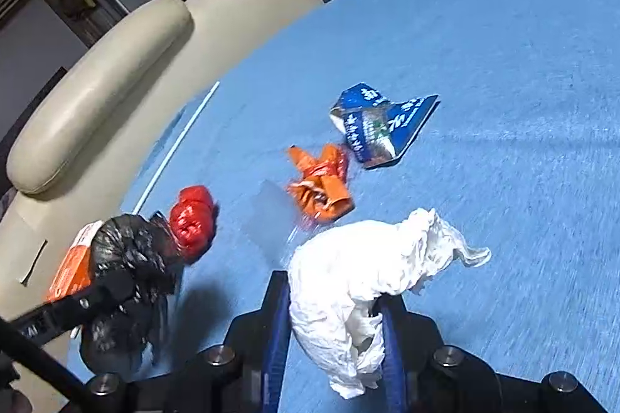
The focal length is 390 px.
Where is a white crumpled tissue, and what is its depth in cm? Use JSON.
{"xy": [360, 272], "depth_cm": 10.8}
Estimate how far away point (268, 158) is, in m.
0.431
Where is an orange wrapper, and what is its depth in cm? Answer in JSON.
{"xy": [322, 181], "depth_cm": 29.7}
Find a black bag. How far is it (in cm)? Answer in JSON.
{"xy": [128, 265], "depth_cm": 20.2}
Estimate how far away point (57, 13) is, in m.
3.237
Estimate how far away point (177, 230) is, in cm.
36.3
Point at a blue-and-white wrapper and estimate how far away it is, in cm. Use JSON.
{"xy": [379, 124], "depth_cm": 30.3}
